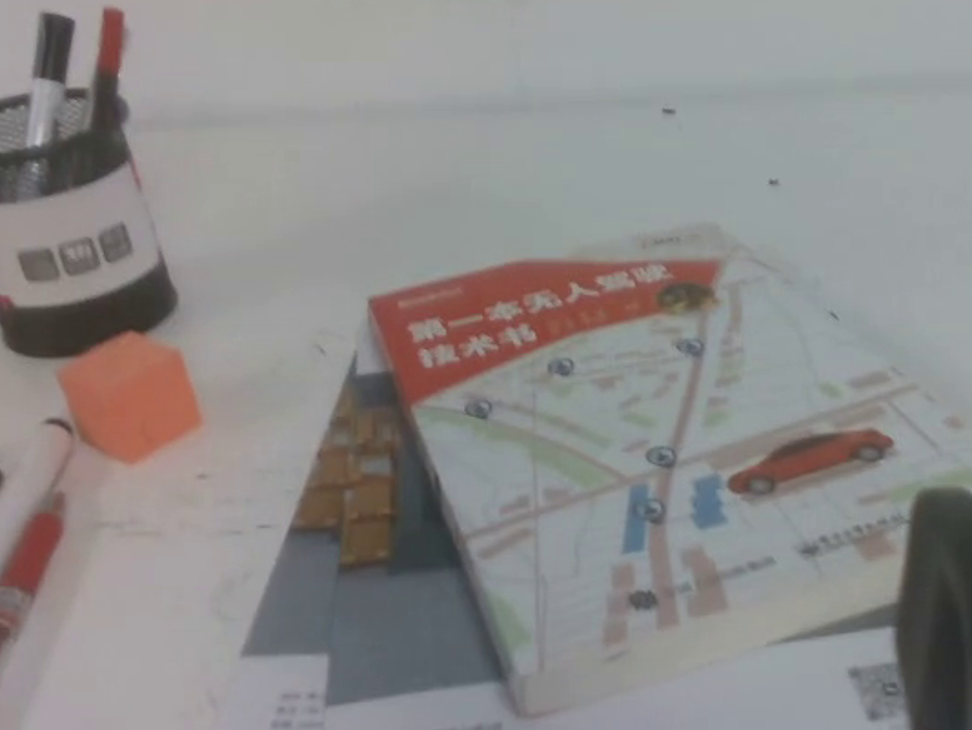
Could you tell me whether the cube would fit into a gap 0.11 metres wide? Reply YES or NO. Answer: YES
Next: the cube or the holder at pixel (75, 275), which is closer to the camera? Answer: cube
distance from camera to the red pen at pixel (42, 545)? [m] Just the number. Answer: 0.396
